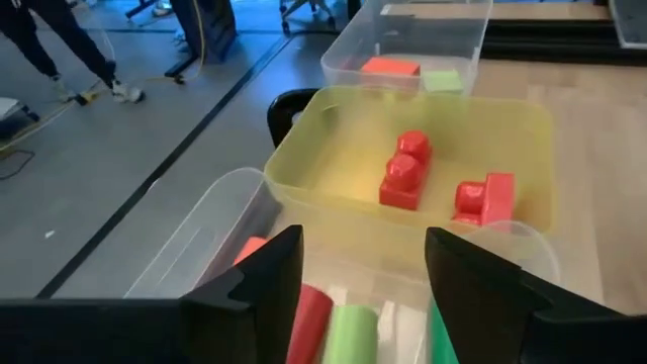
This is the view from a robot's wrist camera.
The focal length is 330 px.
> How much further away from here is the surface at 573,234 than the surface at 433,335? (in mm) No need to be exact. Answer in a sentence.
How much farther the surface at 573,234 is than the surface at 433,335 from the camera: 51 mm.
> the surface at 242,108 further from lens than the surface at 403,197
yes
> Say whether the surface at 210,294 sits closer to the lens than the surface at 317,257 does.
yes
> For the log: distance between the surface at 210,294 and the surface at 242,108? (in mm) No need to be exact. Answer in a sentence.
Measured point to point, the surface at 210,294 and the surface at 242,108 are 2032 mm apart.
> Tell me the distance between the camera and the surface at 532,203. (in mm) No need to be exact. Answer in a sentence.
Measured from the camera, the surface at 532,203 is 220 mm away.
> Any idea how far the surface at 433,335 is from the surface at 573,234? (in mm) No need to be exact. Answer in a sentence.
The surface at 433,335 and the surface at 573,234 are 140 mm apart.
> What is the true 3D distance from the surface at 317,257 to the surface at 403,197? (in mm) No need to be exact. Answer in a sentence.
Going straight from the surface at 317,257 to the surface at 403,197 covers 84 mm.
